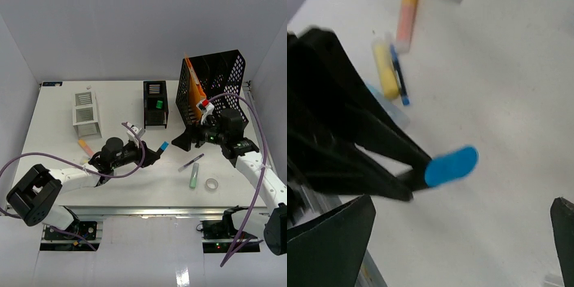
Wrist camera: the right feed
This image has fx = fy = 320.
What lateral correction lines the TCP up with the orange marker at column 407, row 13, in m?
That's 0.100 m left.
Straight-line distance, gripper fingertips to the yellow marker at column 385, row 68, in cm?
38.4 cm.
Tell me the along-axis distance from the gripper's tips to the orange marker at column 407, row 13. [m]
Close to 0.406 m.
